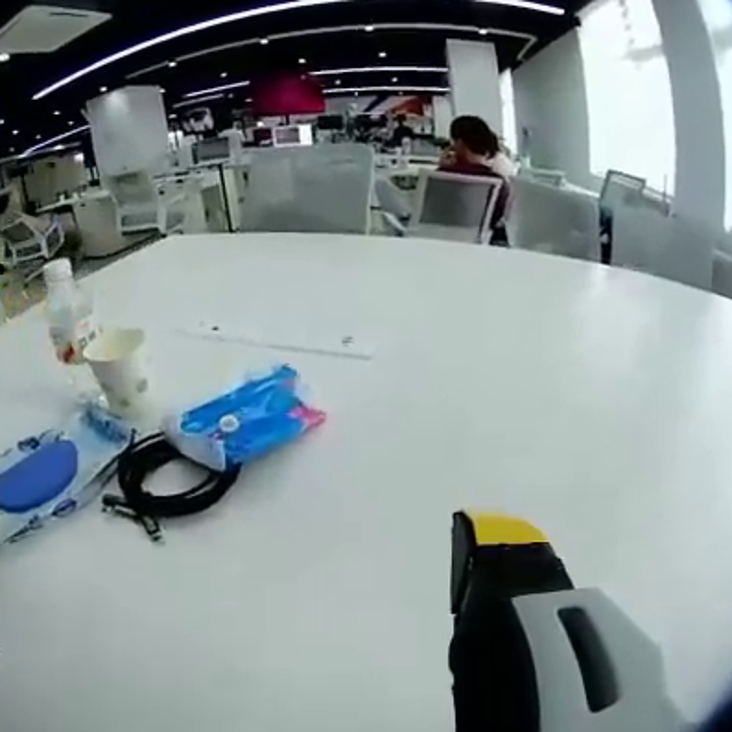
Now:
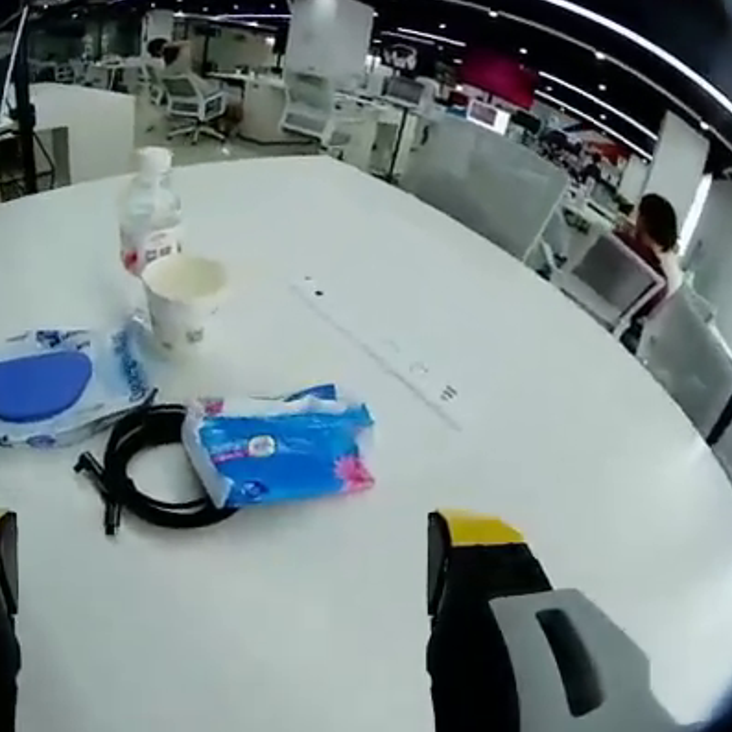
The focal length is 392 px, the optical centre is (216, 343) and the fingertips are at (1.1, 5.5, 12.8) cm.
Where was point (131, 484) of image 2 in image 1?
[152, 494]
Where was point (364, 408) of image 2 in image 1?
[285, 366]
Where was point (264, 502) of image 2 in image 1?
[253, 451]
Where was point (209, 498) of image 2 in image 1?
[214, 471]
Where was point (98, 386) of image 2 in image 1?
[87, 453]
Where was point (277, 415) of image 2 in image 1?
[229, 392]
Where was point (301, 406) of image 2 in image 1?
[242, 382]
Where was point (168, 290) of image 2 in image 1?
[110, 354]
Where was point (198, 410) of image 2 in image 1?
[174, 417]
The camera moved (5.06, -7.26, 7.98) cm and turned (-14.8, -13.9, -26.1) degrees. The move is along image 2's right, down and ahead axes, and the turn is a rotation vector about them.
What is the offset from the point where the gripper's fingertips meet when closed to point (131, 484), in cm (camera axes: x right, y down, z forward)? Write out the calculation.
In image 1: (152, 494)
Lens distortion: small
Without the rotation = (152, 494) rotated by (14.8, 13.9, 26.1) degrees = (212, 368)
Parallax in y = 368 − 484 = -116 px
Pixels from centre = 368 − 343 = 25 px
Depth = (focal length × move down − pixels from centre × move ahead) ÷ parallax = (392 × (-7.26) − 25 × 7.98) ÷ (-116) = (-2845.92 − 199.5) ÷ (-116) = -3045.42 ÷ (-116) = 26.3 cm
Right of the camera ≈ -6.1 cm
Down from the camera ≈ 10.1 cm
Offset = (right, down, depth) − fingertips = (-6.1, 10.1, 26.3) − (1.1, 5.5, 12.8) = (-7.2, 4.6, 13.5) cm
Between the fingers? no
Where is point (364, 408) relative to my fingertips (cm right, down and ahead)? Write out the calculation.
In image 1: (285, 366)
Lens distortion: small
Without the rotation = (285, 366) rotated by (14.8, 13.9, 26.1) degrees = (392, 318)
Parallax in y = 318 − 408 = -90 px
Pixels from centre = 318 − 343 = -25 px
Depth = (focal length × move down − pixels from centre × move ahead) ÷ parallax = (392 × (-7.26) − (-25) × 7.98) ÷ (-90) = (-2845.92 − (-199.5)) ÷ (-90) = -2646.42 ÷ (-90) = 29.4 cm
Right of the camera ≈ 11.8 cm
Down from the camera ≈ 5.2 cm
Offset = (right, down, depth) − fingertips = (11.8, 5.2, 29.4) − (1.1, 5.5, 12.8) = (10.7, -0.3, 16.6) cm
Between the fingers? no
